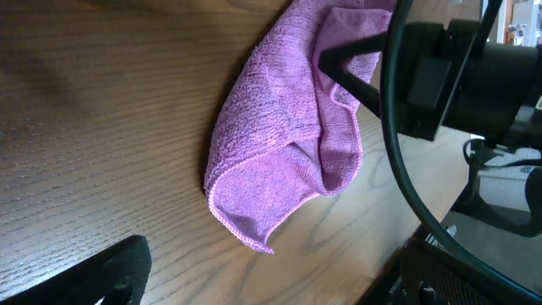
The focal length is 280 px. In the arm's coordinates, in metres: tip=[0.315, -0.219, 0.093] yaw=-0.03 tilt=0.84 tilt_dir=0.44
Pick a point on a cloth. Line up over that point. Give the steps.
Cloth: pixel (284, 152)
Spot straight below the gripper: (151, 192)
Error right in the image: about 0.104 m
Error up in the image: about 0.020 m
Image right, in the arm's axes = (cos(yaw), sin(yaw)) = (cos(-0.03), sin(-0.03)) = (1.000, -0.030)
Image up, in the arm's axes = (-sin(yaw), cos(yaw)) = (0.030, 1.000)
Move = error right * image right + error up * image up = 0.104 * (1.000, -0.030) + 0.020 * (0.030, 1.000) = (0.105, 0.017) m
Goal = tip + move = (0.315, -0.219) + (0.105, 0.017) = (0.420, -0.202) m
Length of the move = sqrt(0.105^2 + 0.017^2) = 0.106 m
Lined up already (within 0.02 m)? 0.106 >= 0.02, so no
